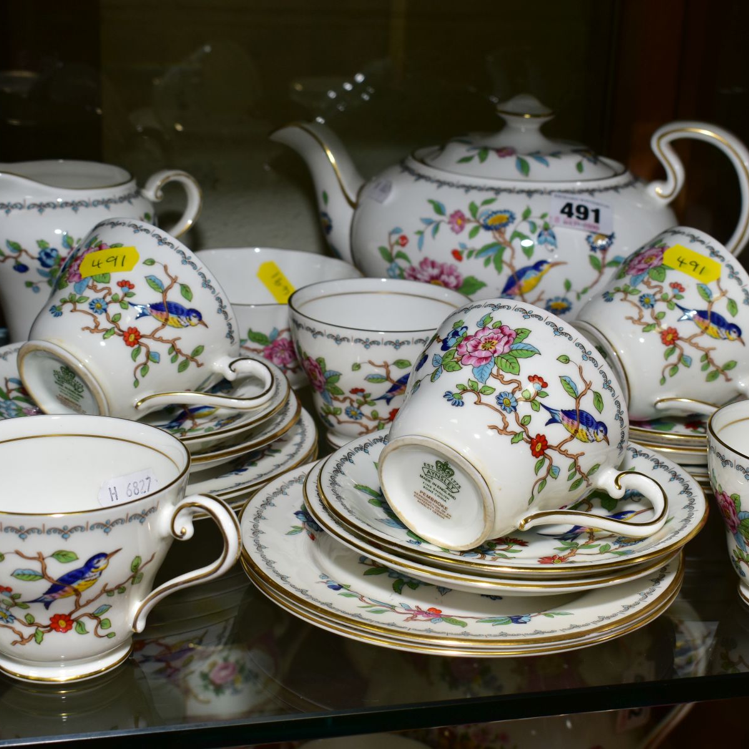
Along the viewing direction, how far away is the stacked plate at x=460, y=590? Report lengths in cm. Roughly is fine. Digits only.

62

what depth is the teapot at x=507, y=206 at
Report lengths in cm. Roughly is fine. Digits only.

79

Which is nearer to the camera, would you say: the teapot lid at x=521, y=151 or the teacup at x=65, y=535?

teacup

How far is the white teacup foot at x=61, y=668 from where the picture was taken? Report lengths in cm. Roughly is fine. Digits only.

59

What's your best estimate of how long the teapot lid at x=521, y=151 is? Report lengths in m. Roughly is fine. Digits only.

0.10

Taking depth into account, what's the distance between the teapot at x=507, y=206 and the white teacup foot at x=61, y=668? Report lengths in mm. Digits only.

314

